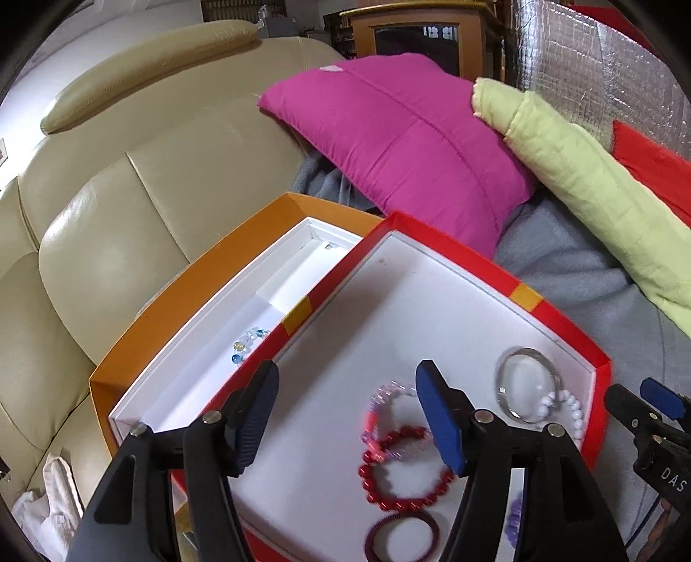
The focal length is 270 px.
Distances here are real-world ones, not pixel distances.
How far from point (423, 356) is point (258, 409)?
0.426 feet

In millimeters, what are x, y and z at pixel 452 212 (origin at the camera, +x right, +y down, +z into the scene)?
(114, -89, 257)

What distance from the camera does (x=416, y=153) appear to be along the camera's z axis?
0.847 feet

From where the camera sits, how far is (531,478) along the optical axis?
0.159 feet

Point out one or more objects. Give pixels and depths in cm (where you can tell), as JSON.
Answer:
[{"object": "red bead bracelet", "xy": [404, 476]}, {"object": "dark maroon ring-shaped band", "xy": [402, 534]}, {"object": "magenta pillow", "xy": [402, 147], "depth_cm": 26.0}, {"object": "clear bangle", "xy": [529, 385]}, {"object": "orange box", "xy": [181, 290], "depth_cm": 26.6}, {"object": "red tray", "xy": [557, 316], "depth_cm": 17.7}]

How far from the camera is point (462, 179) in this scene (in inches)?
10.26

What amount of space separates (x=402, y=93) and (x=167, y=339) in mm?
426

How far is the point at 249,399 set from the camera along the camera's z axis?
0.278 ft

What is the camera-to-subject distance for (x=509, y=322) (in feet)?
0.65

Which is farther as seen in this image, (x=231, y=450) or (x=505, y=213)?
(x=505, y=213)

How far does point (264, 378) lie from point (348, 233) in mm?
223

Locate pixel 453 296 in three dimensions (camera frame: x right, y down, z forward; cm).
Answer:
(9.1, 0.0, 21.0)

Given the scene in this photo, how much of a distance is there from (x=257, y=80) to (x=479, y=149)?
0.40 metres

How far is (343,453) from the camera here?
14.6 centimetres

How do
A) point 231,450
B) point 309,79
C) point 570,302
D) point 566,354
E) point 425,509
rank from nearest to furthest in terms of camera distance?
1. point 231,450
2. point 425,509
3. point 566,354
4. point 570,302
5. point 309,79

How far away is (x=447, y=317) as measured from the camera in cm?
19.9

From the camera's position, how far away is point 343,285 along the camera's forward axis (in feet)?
0.69

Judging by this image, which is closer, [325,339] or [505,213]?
[325,339]
